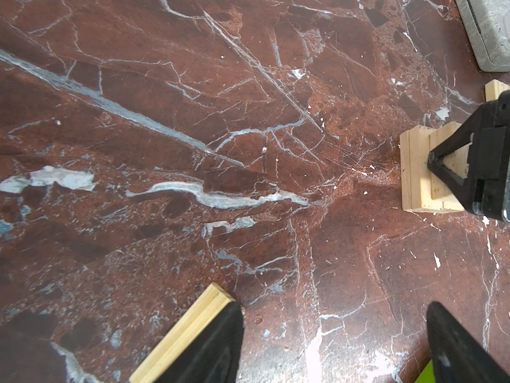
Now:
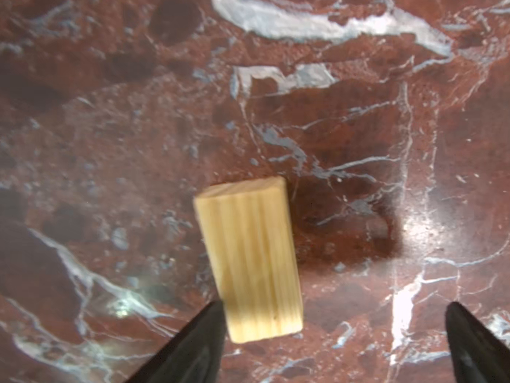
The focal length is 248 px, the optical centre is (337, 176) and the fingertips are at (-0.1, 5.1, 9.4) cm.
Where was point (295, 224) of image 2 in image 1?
[236, 306]
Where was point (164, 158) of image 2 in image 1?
[159, 277]
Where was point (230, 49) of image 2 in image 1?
[203, 215]
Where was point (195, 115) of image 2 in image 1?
[181, 250]
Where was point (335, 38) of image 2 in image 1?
[254, 204]
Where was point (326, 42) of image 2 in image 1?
[250, 207]
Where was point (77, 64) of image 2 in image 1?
[121, 233]
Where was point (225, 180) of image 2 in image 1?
[194, 284]
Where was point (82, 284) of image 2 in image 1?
out of view
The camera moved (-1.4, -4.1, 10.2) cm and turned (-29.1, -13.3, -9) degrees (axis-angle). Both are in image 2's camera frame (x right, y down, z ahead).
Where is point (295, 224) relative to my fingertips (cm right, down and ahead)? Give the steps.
In image 1: (236, 306)
Lens distortion: small, but non-square pixels can throw off triangulation
Depth ≈ 10.5 cm
Right of the camera = (x − centre x) × depth ÷ focal length = (295 − 337) × 10.5 ÷ 248 = -1.8 cm
Down from the camera = (y − centre y) × depth ÷ focal length = (224 − 176) × 10.5 ÷ 248 = 2.0 cm
Offset = (right, down, depth) − fingertips = (-1.8, 2.0, 10.5) − (-0.1, 5.1, 9.4) = (-1.7, -3.1, 1.1) cm
Would the fingertips close on that exact spot? no
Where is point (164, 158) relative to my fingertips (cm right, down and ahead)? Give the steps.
In image 1: (159, 277)
Lens distortion: small
With the camera's turn undone = (159, 277) rotated by (29.1, 13.3, 9) degrees = (238, 122)
Shift in x = 238 − 164 = 74 px
Pixels from centre = 238 − 337 = -99 px
Depth = (focal length × move right − pixels from centre × move ahead) ÷ shift = (248 × (-1.4) − (-99) × 10.2) ÷ 74 = (-347.2 − (-1009.8)) ÷ 74 = 662.6 ÷ 74 = 9.0 cm
Right of the camera = (x − centre x) × depth ÷ focal length = (164 − 337) × 9.0 ÷ 248 = -6.3 cm
Down from the camera = (y − centre y) × depth ÷ focal length = (158 − 176) × 9.0 ÷ 248 = -0.7 cm
Offset = (right, down, depth) − fingertips = (-6.3, -0.7, 9.0) − (-0.1, 5.1, 9.4) = (-6.2, -5.8, -0.4) cm
Would the fingertips close on that exact spot? no
